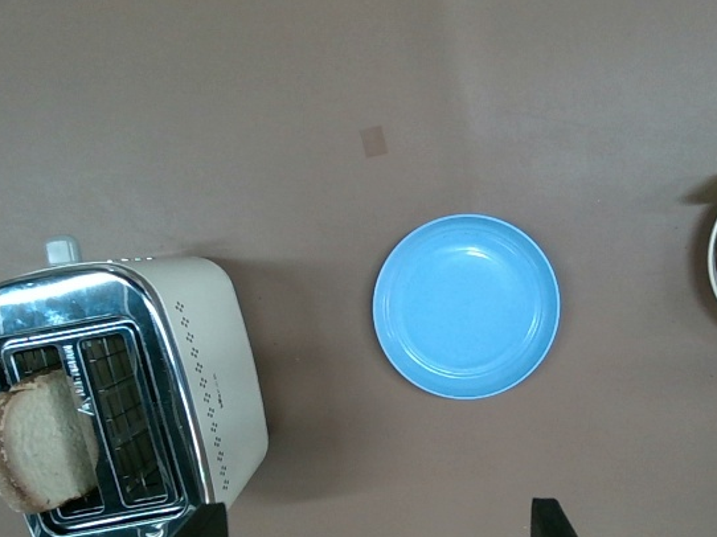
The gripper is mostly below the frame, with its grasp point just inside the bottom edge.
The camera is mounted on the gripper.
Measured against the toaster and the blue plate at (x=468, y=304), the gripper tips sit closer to the toaster.
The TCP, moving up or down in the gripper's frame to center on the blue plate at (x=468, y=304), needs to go 1.6 inches up.
